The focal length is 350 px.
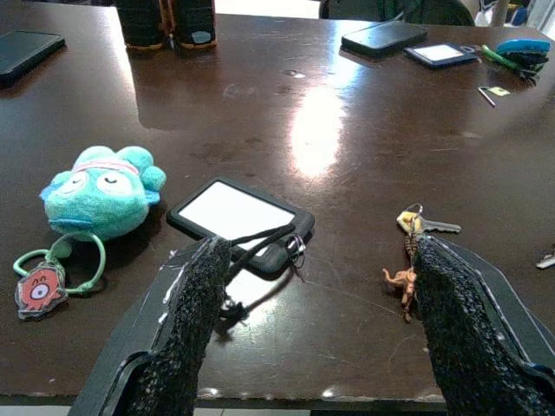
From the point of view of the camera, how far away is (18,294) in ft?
0.72

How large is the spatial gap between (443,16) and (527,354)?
980 mm

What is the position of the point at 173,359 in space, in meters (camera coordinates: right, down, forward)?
(-0.021, 0.031, 0.070)

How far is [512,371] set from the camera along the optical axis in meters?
0.06

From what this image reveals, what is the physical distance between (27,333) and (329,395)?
0.586ft

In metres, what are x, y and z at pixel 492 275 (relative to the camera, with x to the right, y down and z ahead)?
(0.049, 0.016, 0.081)

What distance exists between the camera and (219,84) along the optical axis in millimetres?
471

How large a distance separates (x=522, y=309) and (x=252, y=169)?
0.28m

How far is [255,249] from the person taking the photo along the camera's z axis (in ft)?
0.74

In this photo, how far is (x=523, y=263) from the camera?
0.858 ft

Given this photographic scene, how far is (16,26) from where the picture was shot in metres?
0.59

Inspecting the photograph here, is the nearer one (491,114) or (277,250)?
(277,250)

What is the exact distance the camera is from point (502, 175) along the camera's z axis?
34.3cm

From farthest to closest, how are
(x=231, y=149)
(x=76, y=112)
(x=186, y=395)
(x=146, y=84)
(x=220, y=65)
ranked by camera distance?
(x=220, y=65), (x=146, y=84), (x=76, y=112), (x=231, y=149), (x=186, y=395)

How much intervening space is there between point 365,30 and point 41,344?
2.121 feet

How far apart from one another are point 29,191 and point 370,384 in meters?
0.30

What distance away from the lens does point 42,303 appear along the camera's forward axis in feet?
0.70

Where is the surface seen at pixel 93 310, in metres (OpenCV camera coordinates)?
(-0.117, 0.067, 0.219)

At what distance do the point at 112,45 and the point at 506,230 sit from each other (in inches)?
23.23

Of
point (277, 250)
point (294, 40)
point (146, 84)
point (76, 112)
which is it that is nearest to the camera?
point (277, 250)

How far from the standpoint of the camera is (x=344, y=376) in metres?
0.20

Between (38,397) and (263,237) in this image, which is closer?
(38,397)

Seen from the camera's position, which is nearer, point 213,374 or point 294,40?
point 213,374
